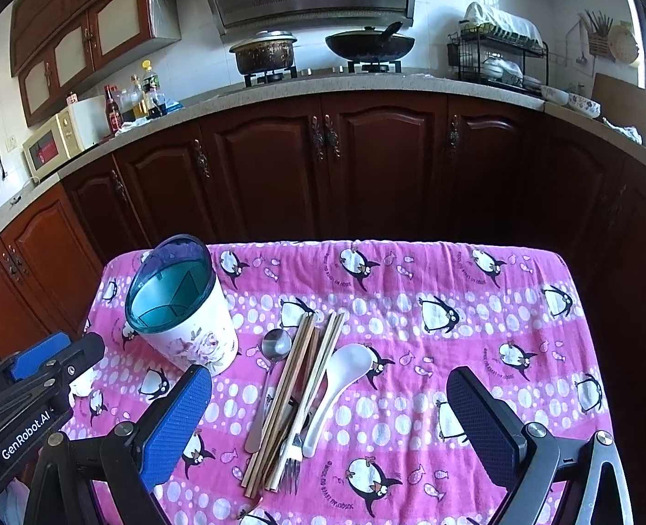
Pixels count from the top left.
[INFO] depth order the chopsticks at pixel <296, 390> vs the fork at pixel <291, 463> - farther: chopsticks
[INFO] depth order the metal spoon at pixel <276, 344> vs pixel <412, 218> - farther: pixel <412, 218>
[INFO] depth order the pink cloth at pixel <459, 311> vs pixel <464, 356> - farther: pink cloth at pixel <459, 311>
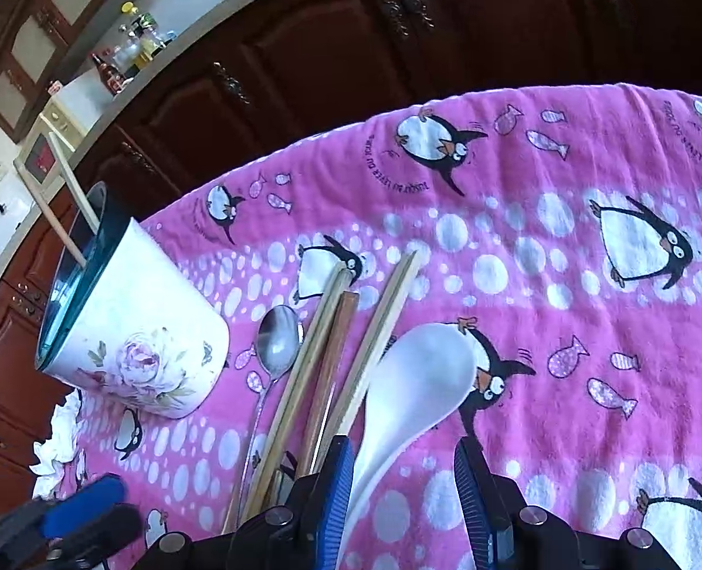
[INFO] depth order the white soup spoon at pixel <423, 374> vs the metal spoon at pixel <279, 339> - farther: metal spoon
[INFO] depth order pixel <296, 363> vs pixel <258, 65> - farther: pixel <258, 65>
[INFO] depth order pixel <653, 285> vs pixel <524, 143> - farther: pixel <524, 143>
